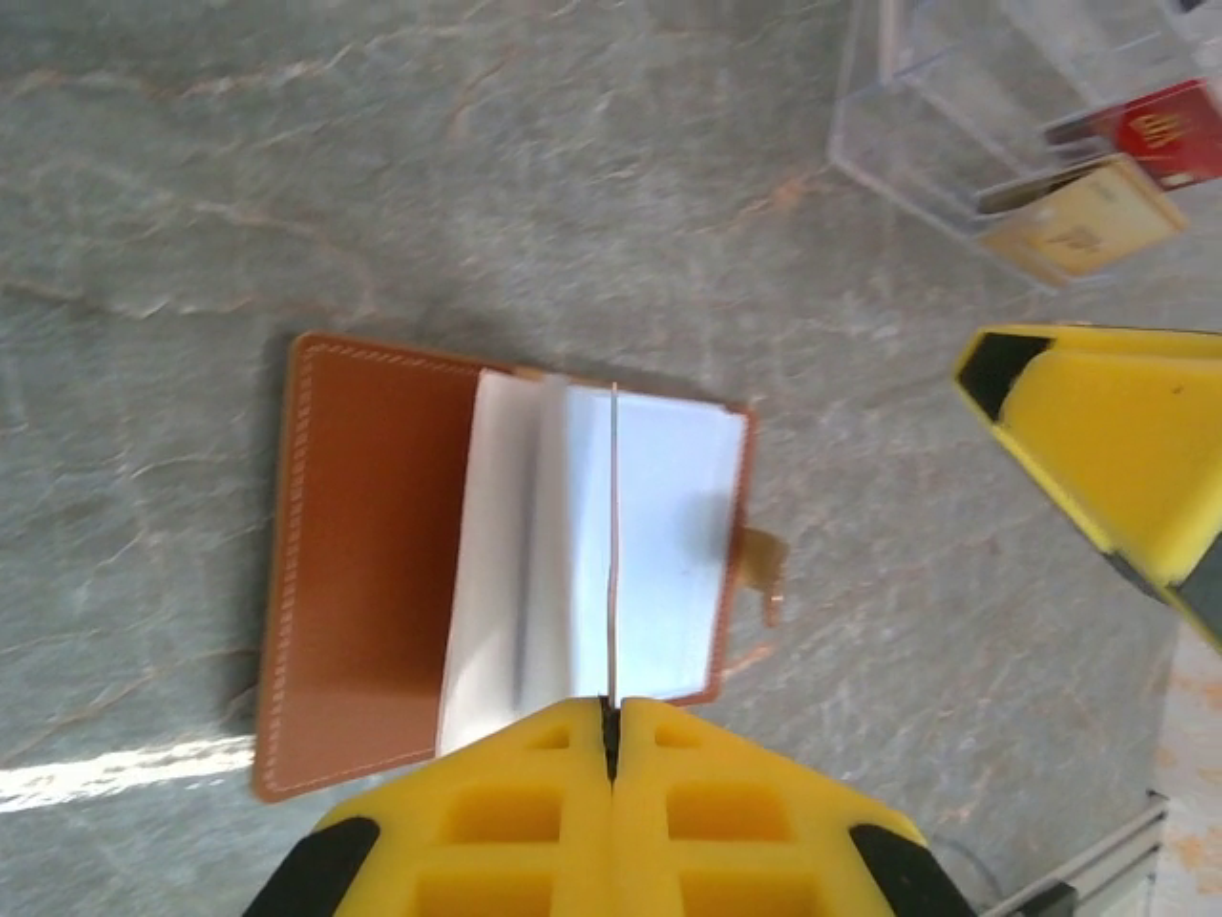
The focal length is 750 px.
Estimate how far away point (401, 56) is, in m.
0.18
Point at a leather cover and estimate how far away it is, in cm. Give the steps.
Position in the image: (375, 438)
Endpoints: (325, 786), (405, 348)
Apparent size = √((405 - 325)² + (786 - 348)²) = 445 px
Real size ≈ 10.8 cm
Depth = focal length · real size / apparent size = 750 · 10.8 / 445 = 18.2 cm
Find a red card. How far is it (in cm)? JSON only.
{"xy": [1169, 128], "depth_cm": 29.9}
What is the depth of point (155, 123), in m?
0.15
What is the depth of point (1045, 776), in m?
0.48
